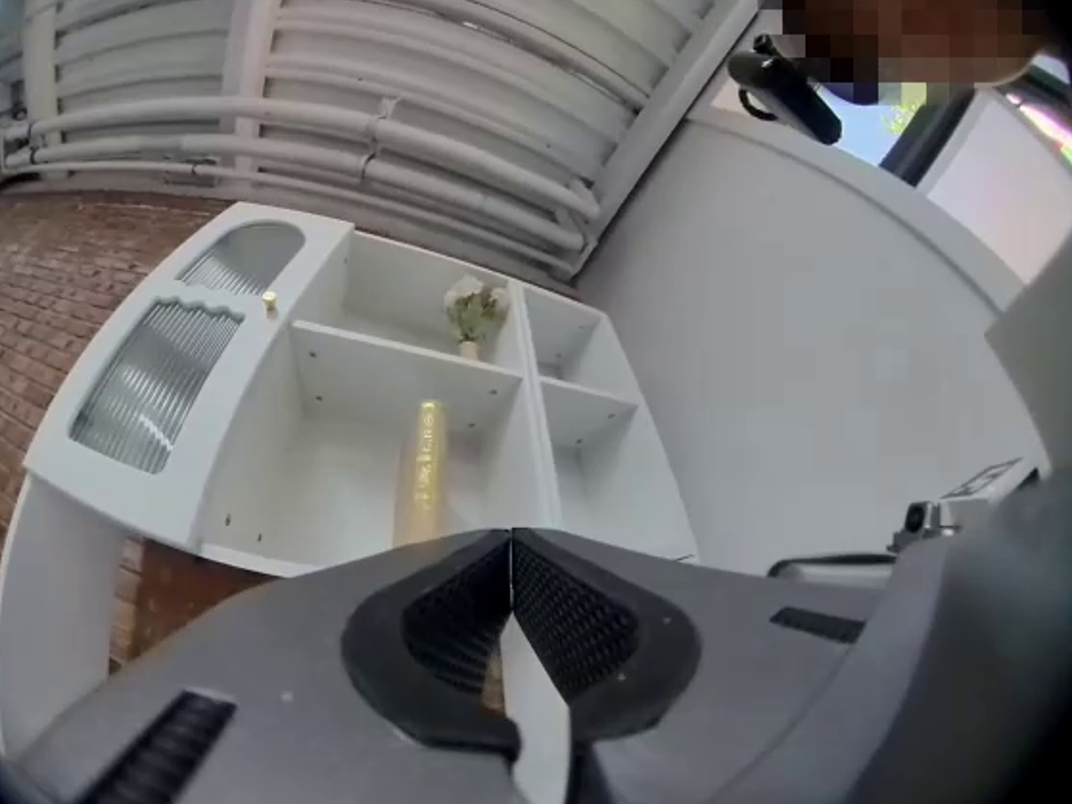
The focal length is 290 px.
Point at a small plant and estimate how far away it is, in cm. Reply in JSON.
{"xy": [476, 306], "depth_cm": 64.0}
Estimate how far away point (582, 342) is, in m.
0.871
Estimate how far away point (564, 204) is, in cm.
118.4
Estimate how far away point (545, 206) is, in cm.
124.4
